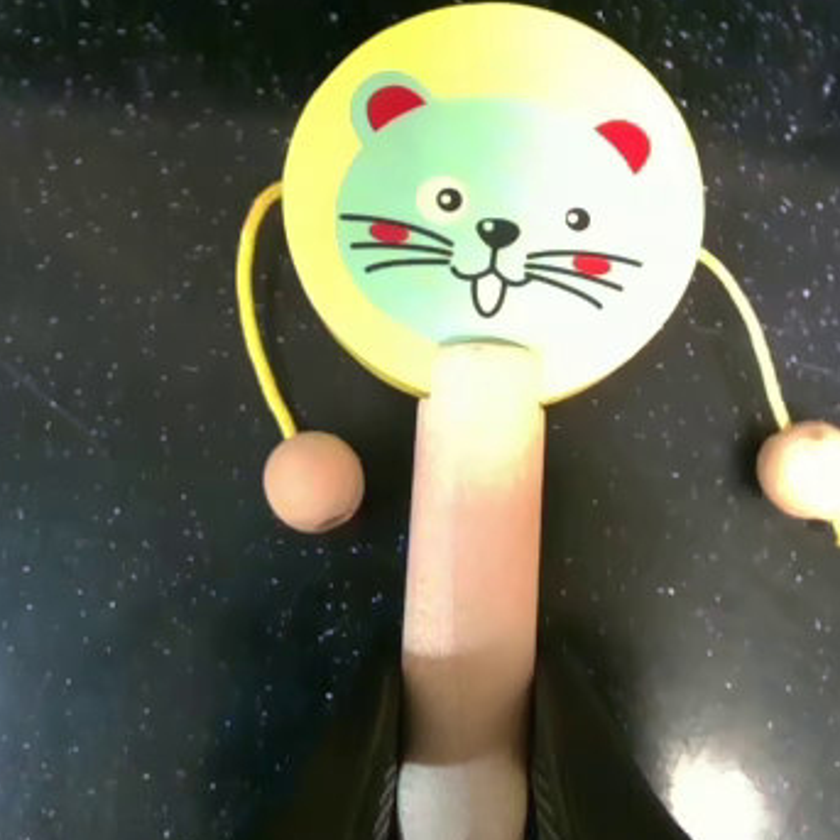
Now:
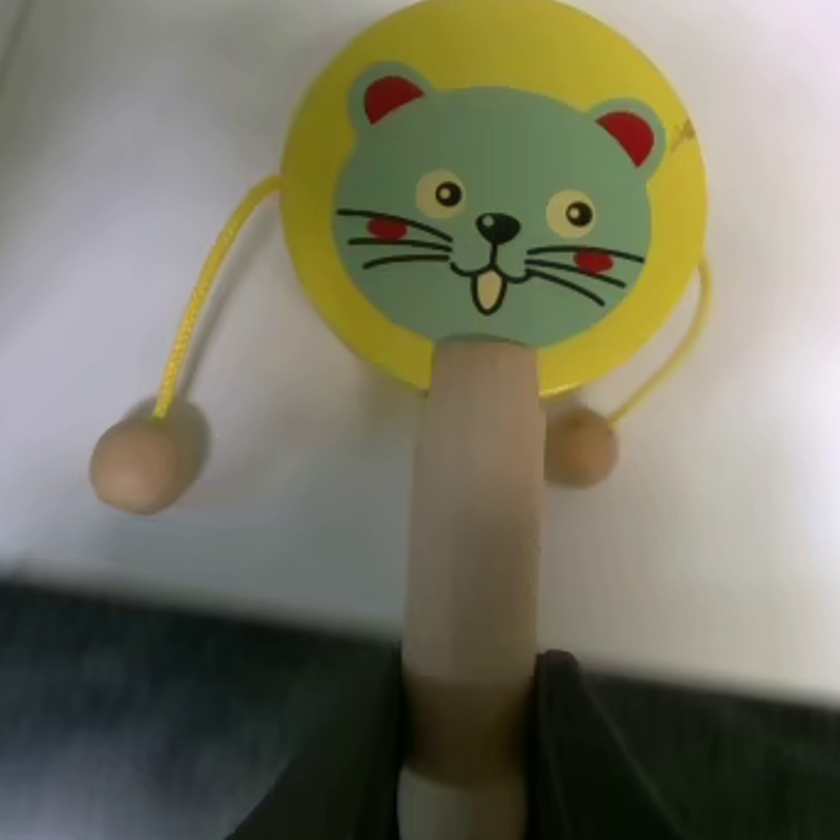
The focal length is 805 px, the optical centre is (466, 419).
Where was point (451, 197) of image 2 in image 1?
moved
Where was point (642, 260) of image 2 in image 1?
moved
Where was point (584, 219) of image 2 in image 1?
moved
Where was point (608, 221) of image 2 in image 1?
moved
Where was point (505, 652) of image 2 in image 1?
moved
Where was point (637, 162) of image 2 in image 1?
moved
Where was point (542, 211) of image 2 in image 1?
moved
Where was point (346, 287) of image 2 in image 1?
moved
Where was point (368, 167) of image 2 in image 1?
moved
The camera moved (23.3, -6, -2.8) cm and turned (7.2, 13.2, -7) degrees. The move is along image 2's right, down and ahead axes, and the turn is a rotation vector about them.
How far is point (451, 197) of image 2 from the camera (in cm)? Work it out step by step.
Match in image 1: it moved, so can't triangulate
Depth ≈ 8.9 cm
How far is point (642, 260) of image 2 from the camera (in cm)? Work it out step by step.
Match in image 1: it moved, so can't triangulate
Depth ≈ 9.2 cm
